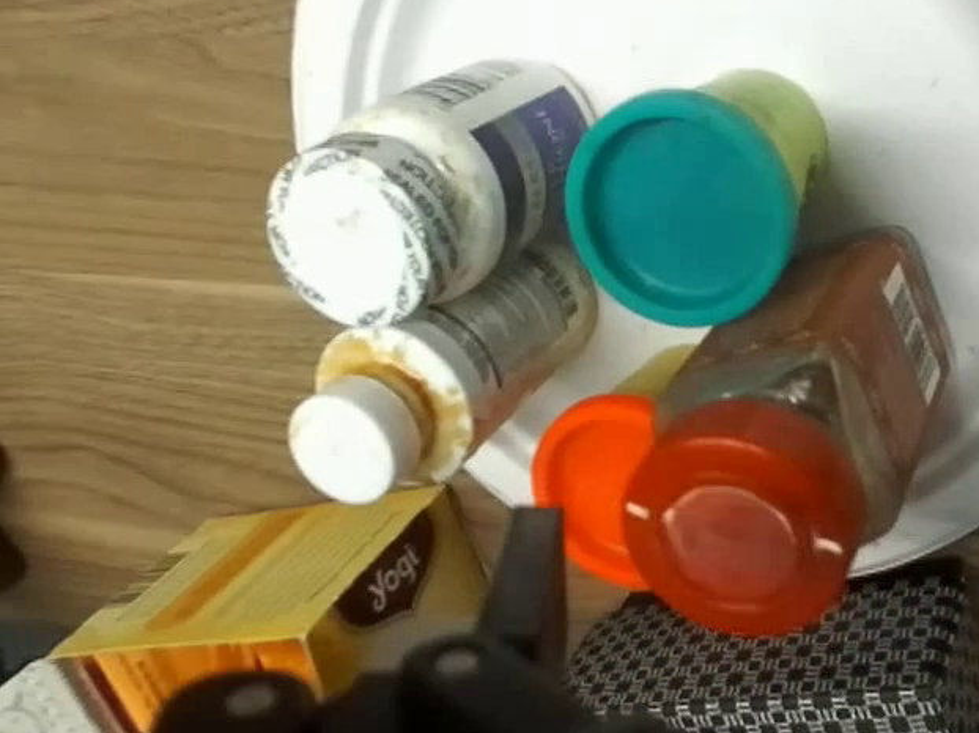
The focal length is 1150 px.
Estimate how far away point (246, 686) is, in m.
0.107
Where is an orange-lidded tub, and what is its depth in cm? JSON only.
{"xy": [587, 469], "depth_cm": 28.2}
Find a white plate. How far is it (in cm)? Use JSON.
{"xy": [923, 5], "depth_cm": 25.6}
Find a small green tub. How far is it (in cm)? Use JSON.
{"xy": [679, 202], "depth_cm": 24.4}
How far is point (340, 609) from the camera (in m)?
0.324
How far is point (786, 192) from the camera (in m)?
0.232
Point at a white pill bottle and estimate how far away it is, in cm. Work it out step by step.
Location: (435, 170)
Endpoints: (387, 99), (485, 279)
Apparent span = sqrt((485 - 387)**2 + (279 - 99)**2) = 205 px
Physical span ~ 4.3 cm
Depth = focal length * physical span / apparent span = 1150 * 4.3 / 205 = 24.1 cm
